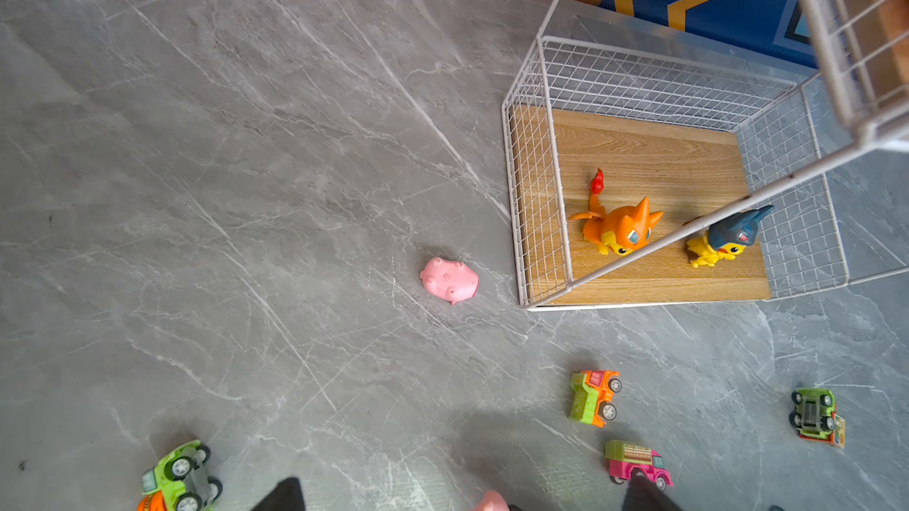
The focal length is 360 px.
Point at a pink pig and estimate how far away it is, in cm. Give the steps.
Position in the image: (449, 278)
Edges: (425, 267), (475, 293)
Size in pixels = sqrt((475 - 425)^2 + (293 - 267)^2) = 56 px
Actual size: about 4.5 cm
Depth = focal length * actual size / size in pixels = 360 * 4.5 / 56 = 28.9 cm
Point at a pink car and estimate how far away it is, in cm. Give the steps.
Position in the image: (633, 458)
Edges: (608, 460), (666, 469)
Size in pixels = sqrt((666 - 608)^2 + (469 - 460)^2) = 59 px
Actual size: about 4.9 cm
Depth = focal length * actual size / size in pixels = 360 * 4.9 / 59 = 29.9 cm
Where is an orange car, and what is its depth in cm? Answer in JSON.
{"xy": [594, 386], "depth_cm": 30.4}
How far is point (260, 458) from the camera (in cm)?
25.3
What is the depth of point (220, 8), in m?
0.31
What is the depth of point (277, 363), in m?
0.27
